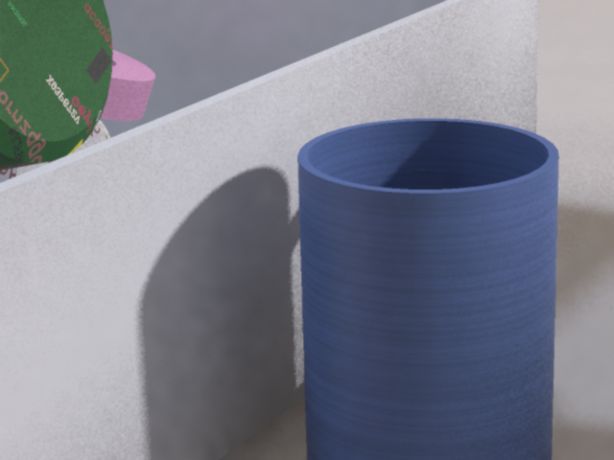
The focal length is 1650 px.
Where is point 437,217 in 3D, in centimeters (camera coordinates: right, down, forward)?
(3.7, -0.4, 46.6)

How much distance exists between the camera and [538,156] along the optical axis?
0.511 metres

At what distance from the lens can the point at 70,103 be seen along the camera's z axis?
0.519m

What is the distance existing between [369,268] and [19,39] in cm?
13.0

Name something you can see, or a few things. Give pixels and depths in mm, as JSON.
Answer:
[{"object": "mug", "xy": [429, 290], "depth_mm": 473}]

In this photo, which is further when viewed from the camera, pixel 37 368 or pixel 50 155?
pixel 50 155

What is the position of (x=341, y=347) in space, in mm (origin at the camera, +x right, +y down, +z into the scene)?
(10, 35, 491)

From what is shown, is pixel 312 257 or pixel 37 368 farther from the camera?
pixel 312 257

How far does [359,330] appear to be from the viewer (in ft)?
1.590

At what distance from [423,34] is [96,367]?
214 mm

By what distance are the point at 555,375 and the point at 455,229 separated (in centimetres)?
15.1

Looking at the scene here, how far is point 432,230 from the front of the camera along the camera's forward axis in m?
0.467

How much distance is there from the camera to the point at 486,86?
682 mm

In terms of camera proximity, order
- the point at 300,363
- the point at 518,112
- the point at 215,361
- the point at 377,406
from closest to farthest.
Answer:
the point at 377,406, the point at 215,361, the point at 300,363, the point at 518,112

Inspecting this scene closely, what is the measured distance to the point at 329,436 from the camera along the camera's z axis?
19.94 inches

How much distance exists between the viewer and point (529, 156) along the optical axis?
51.7cm

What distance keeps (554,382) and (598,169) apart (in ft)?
0.861

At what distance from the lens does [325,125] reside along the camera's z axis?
57.2 cm
